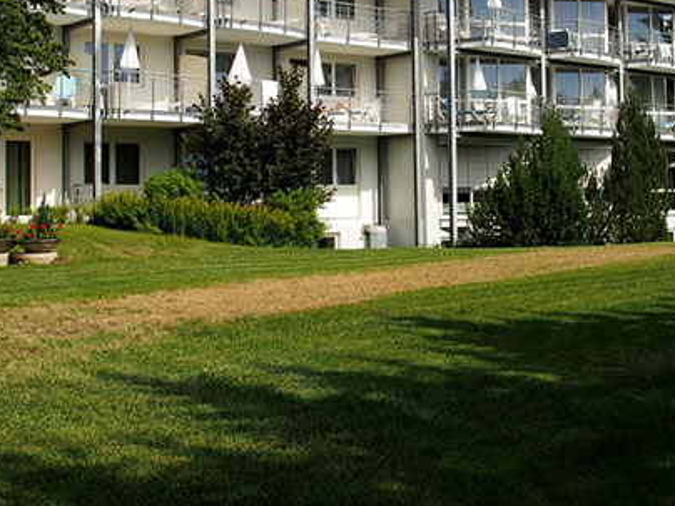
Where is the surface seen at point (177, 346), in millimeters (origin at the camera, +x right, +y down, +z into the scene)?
(-1576, 917, 10981)

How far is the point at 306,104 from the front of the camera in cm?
2894

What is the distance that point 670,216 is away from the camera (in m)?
41.9

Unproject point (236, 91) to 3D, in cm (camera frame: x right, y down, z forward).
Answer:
(-260, -417, 2804)

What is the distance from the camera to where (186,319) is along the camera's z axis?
41.5 ft

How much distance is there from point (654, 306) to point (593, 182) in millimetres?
17036

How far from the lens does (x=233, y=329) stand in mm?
11871

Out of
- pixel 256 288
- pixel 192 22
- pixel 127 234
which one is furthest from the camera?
pixel 192 22

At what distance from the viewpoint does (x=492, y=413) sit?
7733 millimetres

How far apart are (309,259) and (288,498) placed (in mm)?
14458

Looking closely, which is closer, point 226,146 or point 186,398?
point 186,398

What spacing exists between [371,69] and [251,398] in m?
29.3

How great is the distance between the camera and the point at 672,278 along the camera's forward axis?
15766mm

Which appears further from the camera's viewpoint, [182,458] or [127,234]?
[127,234]

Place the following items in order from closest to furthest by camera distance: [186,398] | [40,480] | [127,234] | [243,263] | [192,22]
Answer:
[40,480]
[186,398]
[243,263]
[127,234]
[192,22]

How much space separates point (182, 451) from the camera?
7049mm

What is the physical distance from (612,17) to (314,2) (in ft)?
44.5

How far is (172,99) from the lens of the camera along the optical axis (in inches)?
1232

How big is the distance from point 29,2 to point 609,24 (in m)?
27.0

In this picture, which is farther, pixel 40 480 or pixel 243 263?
pixel 243 263

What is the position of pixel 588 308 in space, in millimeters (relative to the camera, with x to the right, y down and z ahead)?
(2898, 631, 12644)

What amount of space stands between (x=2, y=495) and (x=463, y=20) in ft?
103

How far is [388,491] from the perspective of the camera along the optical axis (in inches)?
240
